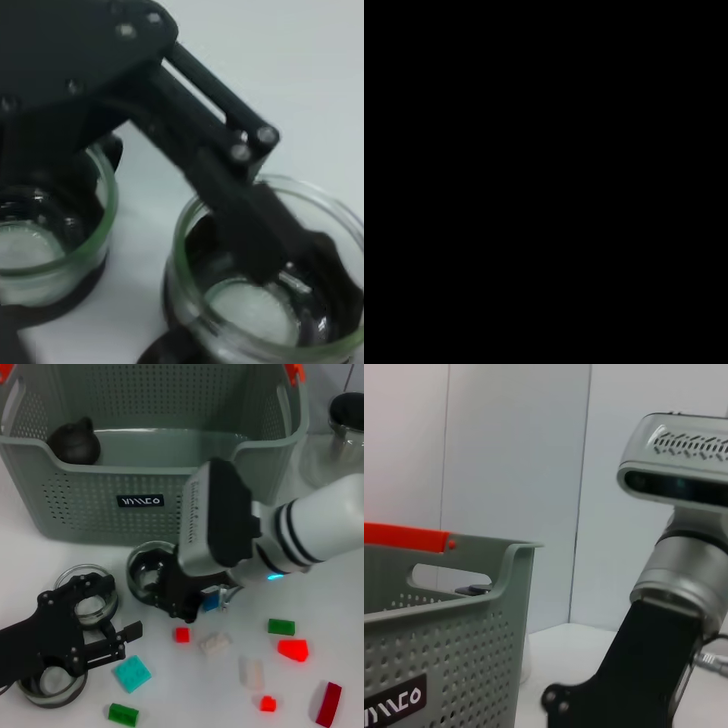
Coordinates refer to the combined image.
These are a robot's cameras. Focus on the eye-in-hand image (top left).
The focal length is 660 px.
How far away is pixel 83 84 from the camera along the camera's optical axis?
0.15m

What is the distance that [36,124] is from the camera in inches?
5.95

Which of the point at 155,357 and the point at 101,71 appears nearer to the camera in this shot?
the point at 101,71

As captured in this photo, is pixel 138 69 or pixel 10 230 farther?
pixel 10 230

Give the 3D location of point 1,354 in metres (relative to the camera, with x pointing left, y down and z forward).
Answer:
(0.033, 0.032, 0.121)

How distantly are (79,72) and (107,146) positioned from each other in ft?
0.40

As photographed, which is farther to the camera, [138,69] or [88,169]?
[88,169]

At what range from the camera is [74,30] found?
162 mm

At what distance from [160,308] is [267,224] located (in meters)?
0.11

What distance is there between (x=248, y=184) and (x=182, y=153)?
2.0 cm

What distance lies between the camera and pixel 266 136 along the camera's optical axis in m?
0.17

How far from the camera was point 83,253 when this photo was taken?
218 mm

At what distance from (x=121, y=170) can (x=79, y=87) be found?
150 mm

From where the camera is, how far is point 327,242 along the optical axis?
9.69 inches

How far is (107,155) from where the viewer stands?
0.28 metres

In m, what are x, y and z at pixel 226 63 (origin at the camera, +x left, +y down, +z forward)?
(-0.024, -0.065, 0.361)

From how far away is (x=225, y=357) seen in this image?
0.22 metres
